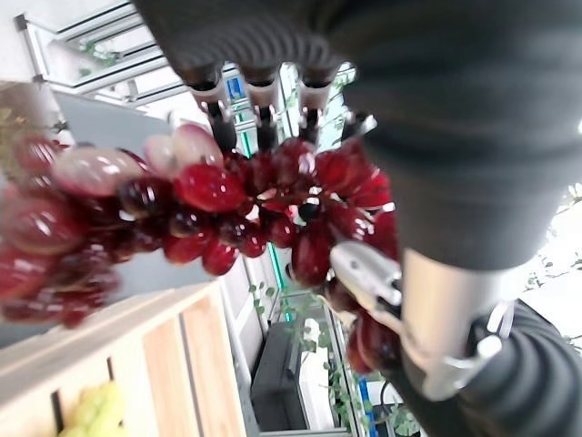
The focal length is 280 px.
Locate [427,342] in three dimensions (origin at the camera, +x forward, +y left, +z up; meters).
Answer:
(0.099, -0.045, -0.037)

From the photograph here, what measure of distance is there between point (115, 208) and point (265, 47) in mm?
113

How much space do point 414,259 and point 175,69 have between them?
9.5cm

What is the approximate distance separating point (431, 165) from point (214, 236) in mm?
124

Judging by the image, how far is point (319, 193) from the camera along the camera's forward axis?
0.160m

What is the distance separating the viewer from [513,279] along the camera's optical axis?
0.246 feet

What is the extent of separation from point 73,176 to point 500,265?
0.168 m

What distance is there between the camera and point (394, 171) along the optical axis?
7.0 centimetres

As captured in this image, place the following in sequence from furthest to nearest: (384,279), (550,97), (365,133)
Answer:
1. (384,279)
2. (365,133)
3. (550,97)

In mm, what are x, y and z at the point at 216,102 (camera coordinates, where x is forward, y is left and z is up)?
(150, 42, 70)

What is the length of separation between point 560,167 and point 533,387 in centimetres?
10.4

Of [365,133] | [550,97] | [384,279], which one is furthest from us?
[384,279]

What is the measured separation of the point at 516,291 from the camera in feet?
0.261

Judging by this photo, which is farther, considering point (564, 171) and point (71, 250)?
point (71, 250)

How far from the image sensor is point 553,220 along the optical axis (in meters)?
0.076

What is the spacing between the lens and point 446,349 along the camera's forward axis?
0.097 metres

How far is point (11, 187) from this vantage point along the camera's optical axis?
0.426 feet

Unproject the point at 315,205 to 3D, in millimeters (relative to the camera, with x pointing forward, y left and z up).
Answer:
(163, -10, 17)

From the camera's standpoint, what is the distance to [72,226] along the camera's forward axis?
5.31 inches

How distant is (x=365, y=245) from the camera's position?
0.467 ft

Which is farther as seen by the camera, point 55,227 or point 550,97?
point 55,227

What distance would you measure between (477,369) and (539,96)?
0.096 m
